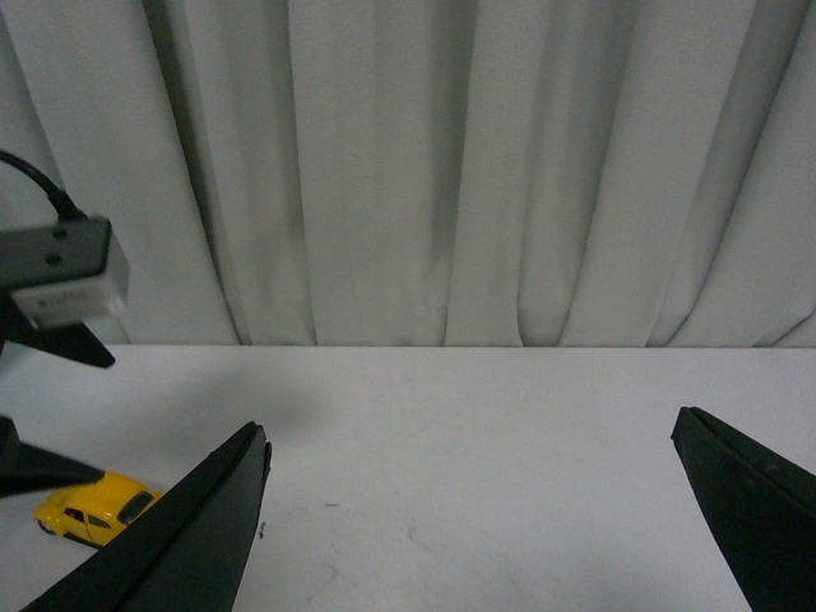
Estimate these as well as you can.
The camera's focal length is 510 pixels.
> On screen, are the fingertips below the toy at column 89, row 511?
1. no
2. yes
1
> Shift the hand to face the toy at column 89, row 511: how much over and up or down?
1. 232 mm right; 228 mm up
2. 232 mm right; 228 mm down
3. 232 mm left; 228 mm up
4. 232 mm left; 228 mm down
4
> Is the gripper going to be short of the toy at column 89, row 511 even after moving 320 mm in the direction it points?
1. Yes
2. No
2
